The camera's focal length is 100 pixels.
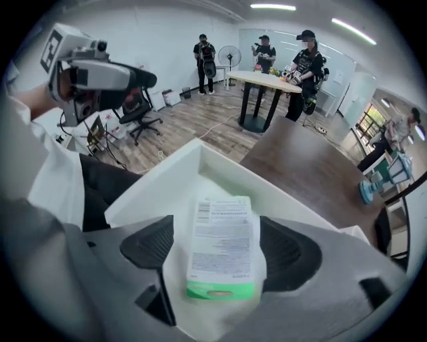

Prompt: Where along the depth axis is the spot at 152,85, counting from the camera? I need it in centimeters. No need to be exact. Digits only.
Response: 12

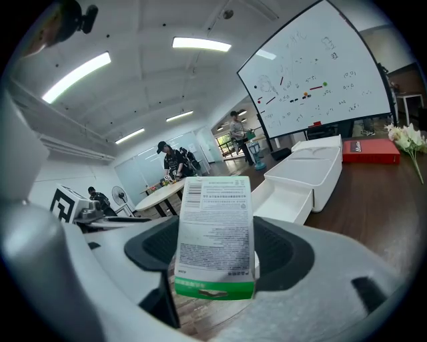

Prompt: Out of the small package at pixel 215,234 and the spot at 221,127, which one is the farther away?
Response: spot at 221,127

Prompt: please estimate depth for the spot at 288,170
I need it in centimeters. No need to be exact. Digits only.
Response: 32

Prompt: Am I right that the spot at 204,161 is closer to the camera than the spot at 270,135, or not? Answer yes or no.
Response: No

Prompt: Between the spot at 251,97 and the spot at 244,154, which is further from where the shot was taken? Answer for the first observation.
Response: spot at 251,97

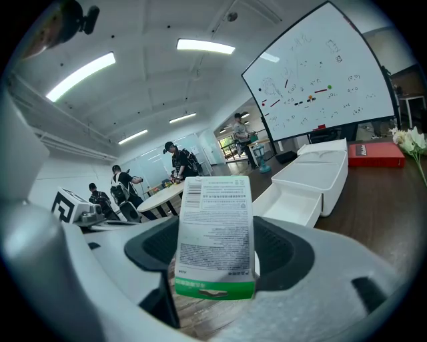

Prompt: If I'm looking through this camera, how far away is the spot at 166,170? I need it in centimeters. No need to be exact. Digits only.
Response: 468

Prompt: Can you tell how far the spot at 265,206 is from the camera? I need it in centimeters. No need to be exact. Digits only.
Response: 30

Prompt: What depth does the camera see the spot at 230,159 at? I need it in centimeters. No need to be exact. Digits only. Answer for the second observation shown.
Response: 541

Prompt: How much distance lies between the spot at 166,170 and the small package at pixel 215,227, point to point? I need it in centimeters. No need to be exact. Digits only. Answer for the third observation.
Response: 516

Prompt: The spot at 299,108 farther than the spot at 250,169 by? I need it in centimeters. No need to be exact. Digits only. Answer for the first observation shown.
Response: 96

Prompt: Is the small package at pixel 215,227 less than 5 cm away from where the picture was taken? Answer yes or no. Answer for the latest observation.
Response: No

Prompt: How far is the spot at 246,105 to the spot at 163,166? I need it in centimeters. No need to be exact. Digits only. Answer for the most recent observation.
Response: 461

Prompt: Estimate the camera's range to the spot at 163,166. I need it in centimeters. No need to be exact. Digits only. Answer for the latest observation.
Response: 463

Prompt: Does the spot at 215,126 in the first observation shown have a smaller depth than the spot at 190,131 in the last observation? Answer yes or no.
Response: Yes

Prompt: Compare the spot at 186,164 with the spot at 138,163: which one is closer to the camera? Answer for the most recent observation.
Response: spot at 186,164

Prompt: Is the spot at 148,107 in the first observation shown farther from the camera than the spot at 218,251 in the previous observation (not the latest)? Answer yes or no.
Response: Yes

